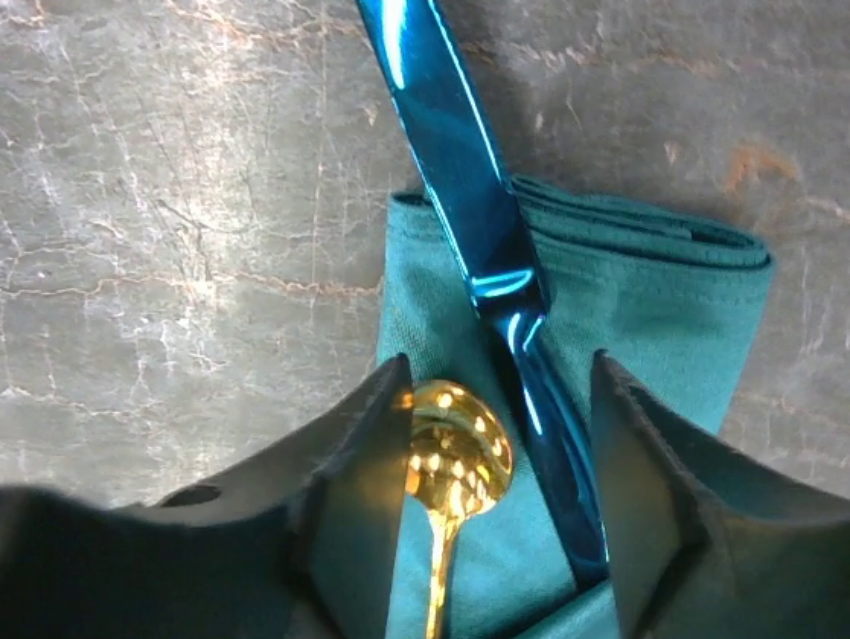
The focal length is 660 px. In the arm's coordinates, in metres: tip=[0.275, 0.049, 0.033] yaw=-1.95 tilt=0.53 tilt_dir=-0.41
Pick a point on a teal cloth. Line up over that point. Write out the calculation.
Teal cloth: pixel (657, 275)
Going straight down, the gripper lands at: (501, 342)
Error right in the picture ≈ 0.037 m
Error up in the picture ≈ 0.018 m
Picture right, in the arm's axes = (cos(yaw), sin(yaw)) = (cos(-1.95), sin(-1.95)) = (-0.370, -0.929)
Picture up, in the arm's axes = (-sin(yaw), cos(yaw)) = (0.929, -0.370)
Move = error right × picture right + error up × picture up = 0.037 × (-0.370, -0.929) + 0.018 × (0.929, -0.370) = (0.003, -0.041) m
New position = tip + move = (0.275, 0.049) + (0.003, -0.041) = (0.278, 0.008) m
Length of the move = √(0.003² + (-0.041)²) = 0.041 m
Lined up before moving (within 0.02 m)? 0.041 ≥ 0.02, so no
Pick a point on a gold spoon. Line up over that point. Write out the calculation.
Gold spoon: pixel (460, 447)
Going straight down, the gripper lands at: (501, 342)
Error right in the picture ≈ -0.011 m
Error up in the picture ≈ -0.027 m
Picture right, in the arm's axes = (cos(yaw), sin(yaw)) = (cos(-1.95), sin(-1.95)) = (-0.370, -0.929)
Picture up, in the arm's axes = (-sin(yaw), cos(yaw)) = (0.929, -0.370)
Move = error right × picture right + error up × picture up = -0.011 × (-0.370, -0.929) + (-0.027) × (0.929, -0.370) = (-0.021, 0.020) m
New position = tip + move = (0.275, 0.049) + (-0.021, 0.020) = (0.254, 0.069) m
Length of the move = √((-0.021)² + 0.020²) = 0.029 m
Lined up before moving (within 0.02 m)? 0.029 ≥ 0.02, so no
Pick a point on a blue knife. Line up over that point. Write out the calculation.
Blue knife: pixel (433, 95)
Going straight down, the gripper lands at: (501, 342)
Error right in the picture ≈ -0.014 m
Error up in the picture ≈ 0.059 m
Picture right, in the arm's axes = (cos(yaw), sin(yaw)) = (cos(-1.95), sin(-1.95)) = (-0.370, -0.929)
Picture up, in the arm's axes = (-sin(yaw), cos(yaw)) = (0.929, -0.370)
Move = error right × picture right + error up × picture up = -0.014 × (-0.370, -0.929) + 0.059 × (0.929, -0.370) = (0.060, -0.009) m
New position = tip + move = (0.275, 0.049) + (0.060, -0.009) = (0.335, 0.040) m
Length of the move = √(0.060² + (-0.009)²) = 0.061 m
Lined up before moving (within 0.02 m)? 0.061 ≥ 0.02, so no
